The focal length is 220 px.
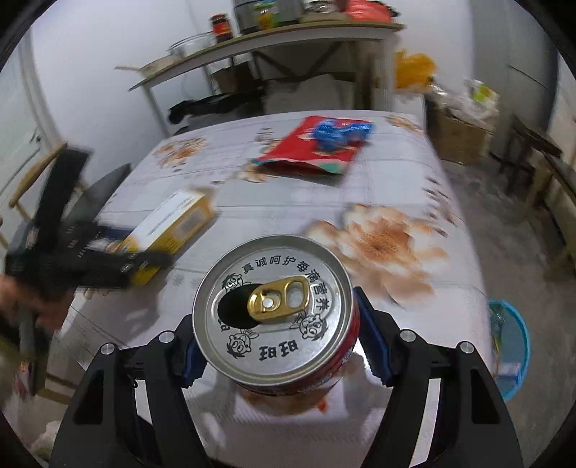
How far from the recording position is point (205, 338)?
7.8 cm

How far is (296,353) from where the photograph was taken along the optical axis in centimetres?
6.9

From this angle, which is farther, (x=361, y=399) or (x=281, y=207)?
(x=281, y=207)

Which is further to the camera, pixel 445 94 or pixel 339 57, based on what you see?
pixel 339 57

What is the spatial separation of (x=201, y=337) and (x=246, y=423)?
0.304 feet

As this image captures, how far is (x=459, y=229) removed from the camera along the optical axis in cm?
18.2

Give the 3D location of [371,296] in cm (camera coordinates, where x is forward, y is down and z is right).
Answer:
(16.0, 4.5, 6.7)

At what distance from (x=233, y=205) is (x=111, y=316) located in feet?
0.67

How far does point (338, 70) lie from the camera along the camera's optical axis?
3.987 ft

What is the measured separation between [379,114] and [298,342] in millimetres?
502

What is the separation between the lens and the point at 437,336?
0.405ft

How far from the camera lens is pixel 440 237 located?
179 mm

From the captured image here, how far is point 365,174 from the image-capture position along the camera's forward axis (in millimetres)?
265

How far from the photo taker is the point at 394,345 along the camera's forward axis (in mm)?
70

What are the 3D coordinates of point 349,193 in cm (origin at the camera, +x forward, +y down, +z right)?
(24.5, -5.1, 7.3)

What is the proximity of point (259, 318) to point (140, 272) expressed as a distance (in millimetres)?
179

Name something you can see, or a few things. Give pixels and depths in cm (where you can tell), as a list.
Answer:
- shelf table [266,43]
- cardboard box [461,137]: 88.2 cm
- blue bin [511,346]
- red drink can [274,310]: 8.0 cm

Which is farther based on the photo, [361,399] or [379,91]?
[379,91]
